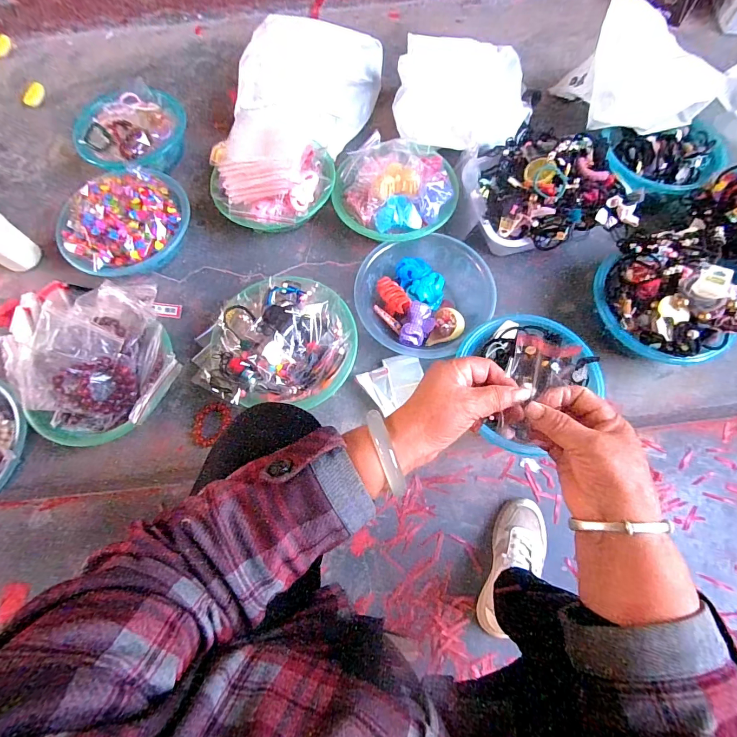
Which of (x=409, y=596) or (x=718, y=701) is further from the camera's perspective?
(x=409, y=596)

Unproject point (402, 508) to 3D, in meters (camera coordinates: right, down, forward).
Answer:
(0.071, 0.288, 0.771)

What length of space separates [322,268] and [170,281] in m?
0.30

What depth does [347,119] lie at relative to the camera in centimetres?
86.2

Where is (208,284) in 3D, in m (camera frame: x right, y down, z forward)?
(-0.319, -0.167, 0.744)

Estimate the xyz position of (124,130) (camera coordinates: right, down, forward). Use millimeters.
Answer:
(-500, -487, 767)

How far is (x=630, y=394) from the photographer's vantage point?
65.6 cm

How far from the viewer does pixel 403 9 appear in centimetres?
99.4

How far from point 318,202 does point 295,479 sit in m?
0.58

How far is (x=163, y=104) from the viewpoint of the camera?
0.81 metres

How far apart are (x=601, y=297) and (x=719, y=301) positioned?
0.15m

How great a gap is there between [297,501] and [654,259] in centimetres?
66.9

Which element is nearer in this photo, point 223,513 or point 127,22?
point 223,513

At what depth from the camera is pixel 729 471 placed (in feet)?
2.59

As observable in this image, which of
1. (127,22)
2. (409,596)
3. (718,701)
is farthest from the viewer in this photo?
(127,22)

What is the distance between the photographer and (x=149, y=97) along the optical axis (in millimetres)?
822

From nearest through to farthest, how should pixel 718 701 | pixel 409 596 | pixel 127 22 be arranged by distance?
pixel 718 701 < pixel 409 596 < pixel 127 22

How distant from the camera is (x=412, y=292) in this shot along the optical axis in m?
0.68

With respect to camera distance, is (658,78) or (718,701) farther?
(658,78)

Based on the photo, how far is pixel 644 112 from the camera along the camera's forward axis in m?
0.74

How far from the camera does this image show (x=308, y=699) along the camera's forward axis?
8.85 inches

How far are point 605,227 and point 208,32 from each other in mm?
1117

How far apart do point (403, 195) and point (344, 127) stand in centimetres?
31.8
